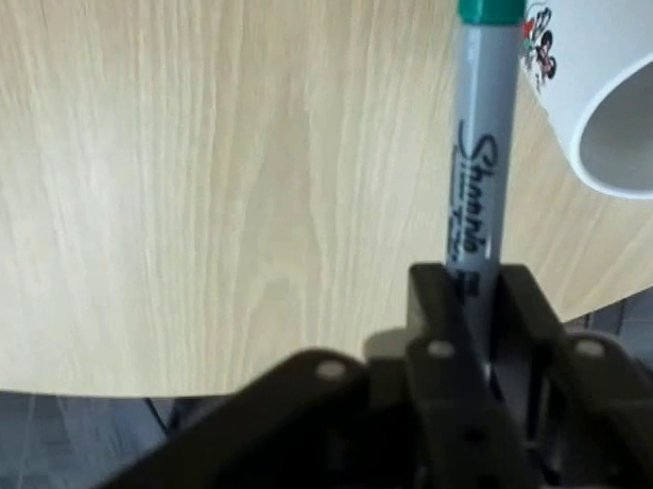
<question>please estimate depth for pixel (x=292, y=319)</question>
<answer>55.5 cm.</answer>
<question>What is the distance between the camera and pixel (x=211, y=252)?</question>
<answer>48.7 cm.</answer>
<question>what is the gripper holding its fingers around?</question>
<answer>the gripper's fingers are around a sharpie marker.</answer>
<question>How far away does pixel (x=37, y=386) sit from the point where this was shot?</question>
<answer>59.6 cm.</answer>
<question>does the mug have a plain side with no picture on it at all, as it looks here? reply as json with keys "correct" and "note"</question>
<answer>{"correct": false, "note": "the visible side of the mug has a small colourful cartoon-like print on it"}</answer>
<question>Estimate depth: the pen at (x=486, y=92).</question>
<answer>14.3 cm.</answer>
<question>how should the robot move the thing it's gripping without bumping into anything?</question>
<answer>keep a firm grip on it and lift it straight up, clear of the cup beside it, before moving sideways.</answer>
